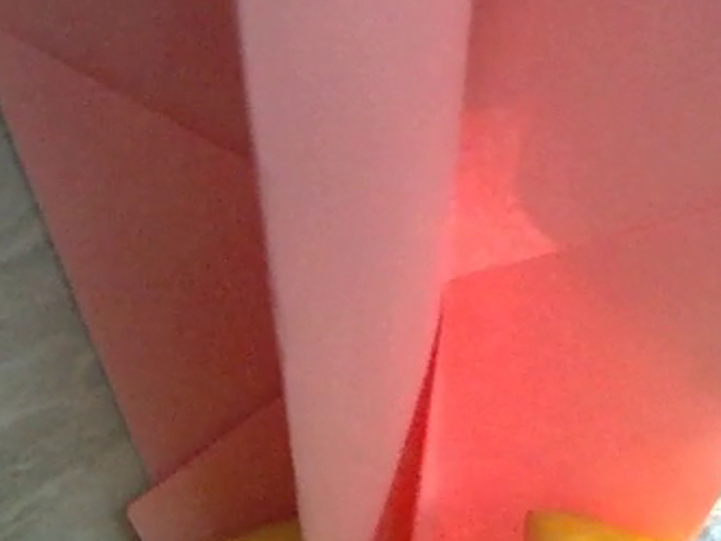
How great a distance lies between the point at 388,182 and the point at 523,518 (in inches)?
1.68

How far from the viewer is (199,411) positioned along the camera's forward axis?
0.256 ft

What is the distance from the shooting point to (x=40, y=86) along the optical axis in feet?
0.21

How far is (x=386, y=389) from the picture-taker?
0.07 meters

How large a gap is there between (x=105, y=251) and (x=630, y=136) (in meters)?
0.04

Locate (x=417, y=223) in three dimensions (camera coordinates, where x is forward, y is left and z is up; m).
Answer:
(0.069, -0.005, 0.004)

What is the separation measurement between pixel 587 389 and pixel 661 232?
1.7 centimetres

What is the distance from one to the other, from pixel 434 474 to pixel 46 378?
3.7cm

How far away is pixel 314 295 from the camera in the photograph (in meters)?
0.06

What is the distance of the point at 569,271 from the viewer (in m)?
0.07

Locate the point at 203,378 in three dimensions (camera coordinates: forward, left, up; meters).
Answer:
(0.076, 0.014, -0.009)

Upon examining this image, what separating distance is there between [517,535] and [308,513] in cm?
2.9

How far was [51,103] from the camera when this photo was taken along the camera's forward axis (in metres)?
0.06

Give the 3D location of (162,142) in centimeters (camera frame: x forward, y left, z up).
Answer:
(6.5, 1.5, 1.0)

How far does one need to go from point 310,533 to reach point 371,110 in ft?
0.11

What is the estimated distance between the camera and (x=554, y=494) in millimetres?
85

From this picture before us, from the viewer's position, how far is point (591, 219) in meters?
0.07

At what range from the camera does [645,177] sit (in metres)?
0.07
